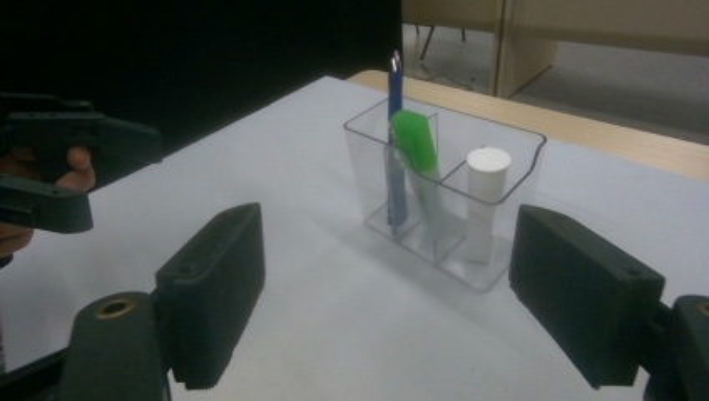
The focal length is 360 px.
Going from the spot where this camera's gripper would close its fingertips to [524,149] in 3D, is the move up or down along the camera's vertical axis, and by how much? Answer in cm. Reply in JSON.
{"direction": "up", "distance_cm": 4.2}

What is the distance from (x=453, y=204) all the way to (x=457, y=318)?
0.08 m

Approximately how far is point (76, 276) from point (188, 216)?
0.362 feet

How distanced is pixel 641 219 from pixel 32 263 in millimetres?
558

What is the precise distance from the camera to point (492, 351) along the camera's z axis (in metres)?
0.23

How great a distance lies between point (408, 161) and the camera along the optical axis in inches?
9.29

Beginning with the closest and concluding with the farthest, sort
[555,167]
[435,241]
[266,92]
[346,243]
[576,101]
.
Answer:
[435,241]
[346,243]
[555,167]
[266,92]
[576,101]

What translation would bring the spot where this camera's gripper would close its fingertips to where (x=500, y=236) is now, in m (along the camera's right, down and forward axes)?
(0.084, 0.014, 0.117)

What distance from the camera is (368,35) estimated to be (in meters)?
1.26

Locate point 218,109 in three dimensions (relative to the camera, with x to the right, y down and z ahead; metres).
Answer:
(-0.337, -0.231, 0.904)

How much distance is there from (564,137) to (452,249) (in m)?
0.27

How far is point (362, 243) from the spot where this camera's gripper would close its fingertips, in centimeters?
20.5

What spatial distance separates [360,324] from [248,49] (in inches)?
33.68

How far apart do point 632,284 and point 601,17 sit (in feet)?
5.49

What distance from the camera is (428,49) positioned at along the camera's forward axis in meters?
2.42

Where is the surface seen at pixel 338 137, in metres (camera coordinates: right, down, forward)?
(-0.018, -0.081, 0.460)

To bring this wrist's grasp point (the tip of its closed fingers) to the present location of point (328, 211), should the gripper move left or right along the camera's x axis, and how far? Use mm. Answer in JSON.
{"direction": "left", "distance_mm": 33}

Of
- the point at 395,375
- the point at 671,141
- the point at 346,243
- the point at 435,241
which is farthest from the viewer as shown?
the point at 671,141

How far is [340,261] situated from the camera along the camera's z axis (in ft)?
1.00

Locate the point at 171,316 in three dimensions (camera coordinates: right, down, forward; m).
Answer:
(-0.031, 0.020, 0.062)

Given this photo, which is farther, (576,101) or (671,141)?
(576,101)

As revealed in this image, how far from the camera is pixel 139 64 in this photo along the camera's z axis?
0.74 m

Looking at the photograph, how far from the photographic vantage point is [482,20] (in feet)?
5.32

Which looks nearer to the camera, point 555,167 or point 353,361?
point 353,361

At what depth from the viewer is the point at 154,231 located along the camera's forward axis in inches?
14.58

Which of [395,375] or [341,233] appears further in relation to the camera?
[341,233]

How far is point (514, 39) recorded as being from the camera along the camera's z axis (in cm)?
161.7
